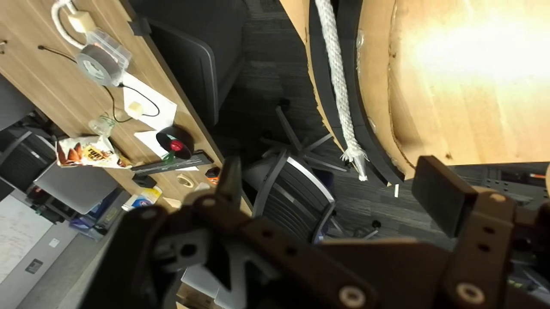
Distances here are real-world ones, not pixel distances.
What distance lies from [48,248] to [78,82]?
3.311 m

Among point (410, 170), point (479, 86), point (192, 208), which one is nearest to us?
point (192, 208)

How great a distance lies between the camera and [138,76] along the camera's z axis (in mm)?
1143

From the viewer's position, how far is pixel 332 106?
0.513 metres

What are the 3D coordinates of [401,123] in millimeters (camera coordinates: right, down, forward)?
(233, -60, 584)

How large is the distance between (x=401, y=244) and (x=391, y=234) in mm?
3030

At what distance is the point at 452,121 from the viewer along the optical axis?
0.536 metres

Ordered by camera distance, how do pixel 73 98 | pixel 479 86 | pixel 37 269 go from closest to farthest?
pixel 479 86 < pixel 73 98 < pixel 37 269

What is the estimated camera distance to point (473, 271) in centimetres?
7.3

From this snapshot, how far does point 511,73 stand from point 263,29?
1.492m

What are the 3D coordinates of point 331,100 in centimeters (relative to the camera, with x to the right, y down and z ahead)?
(8.9, -8.9, 50.4)

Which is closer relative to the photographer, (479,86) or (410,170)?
(479,86)

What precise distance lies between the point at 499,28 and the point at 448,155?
0.255m

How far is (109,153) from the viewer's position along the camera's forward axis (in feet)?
4.886

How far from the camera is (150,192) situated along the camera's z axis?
1762mm

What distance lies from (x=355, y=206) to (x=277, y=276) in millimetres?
2822

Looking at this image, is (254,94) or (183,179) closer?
(183,179)

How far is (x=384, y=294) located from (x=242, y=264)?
0.137 ft

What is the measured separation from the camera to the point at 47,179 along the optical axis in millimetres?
1804

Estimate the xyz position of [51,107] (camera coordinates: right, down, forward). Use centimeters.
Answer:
(-106.9, -23.3, 150.3)

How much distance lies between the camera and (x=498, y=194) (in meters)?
0.117

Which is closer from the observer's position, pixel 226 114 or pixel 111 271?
pixel 111 271

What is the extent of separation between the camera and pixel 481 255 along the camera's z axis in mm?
80
